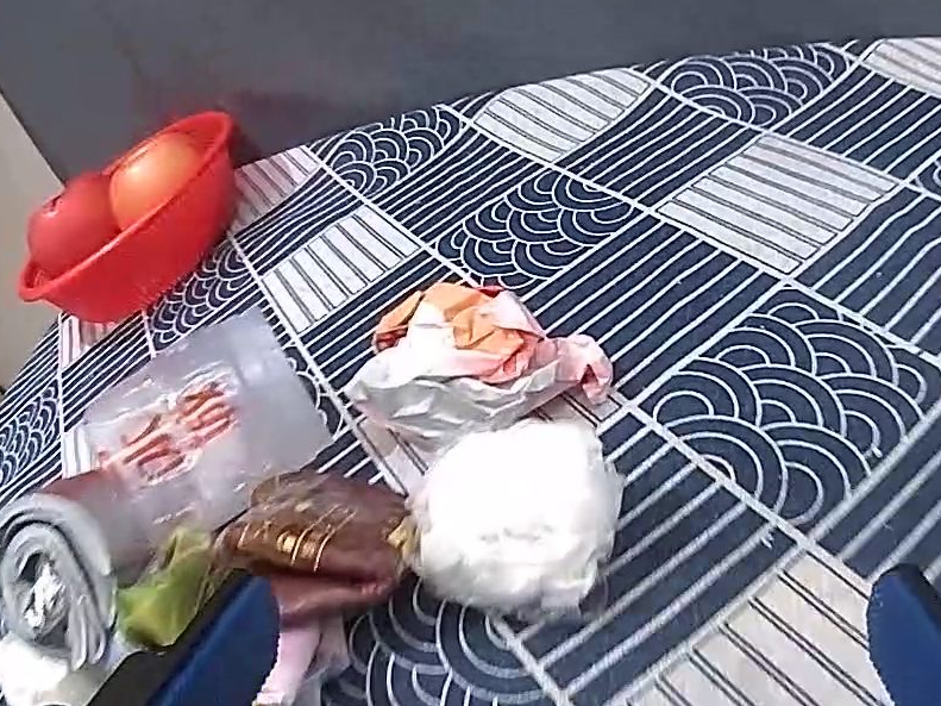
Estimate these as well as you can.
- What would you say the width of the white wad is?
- 2.4 inches
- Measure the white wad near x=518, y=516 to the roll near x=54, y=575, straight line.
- 6.4 inches
